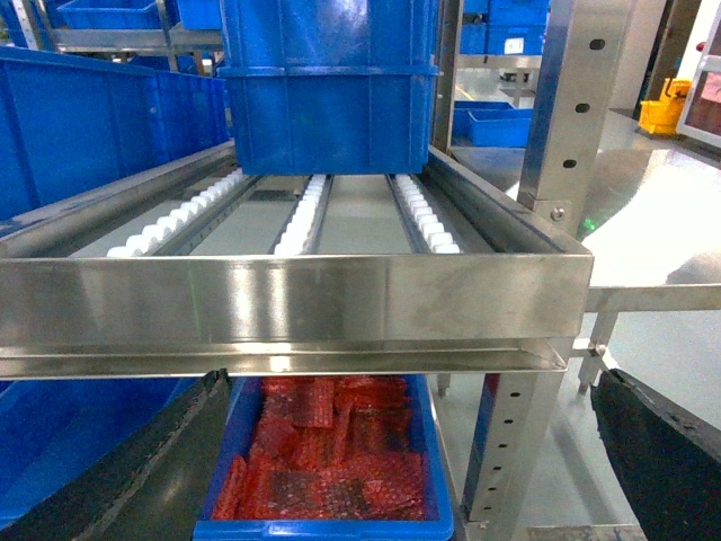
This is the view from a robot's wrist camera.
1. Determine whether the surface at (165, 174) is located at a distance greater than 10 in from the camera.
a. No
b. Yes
b. Yes
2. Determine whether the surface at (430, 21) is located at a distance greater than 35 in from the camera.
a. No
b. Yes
a. No
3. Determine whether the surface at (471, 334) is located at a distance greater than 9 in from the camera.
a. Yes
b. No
a. Yes
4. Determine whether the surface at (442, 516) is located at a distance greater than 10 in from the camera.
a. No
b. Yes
b. Yes
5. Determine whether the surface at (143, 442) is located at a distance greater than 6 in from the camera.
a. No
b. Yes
a. No
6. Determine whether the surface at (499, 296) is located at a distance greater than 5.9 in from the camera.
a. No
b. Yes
b. Yes
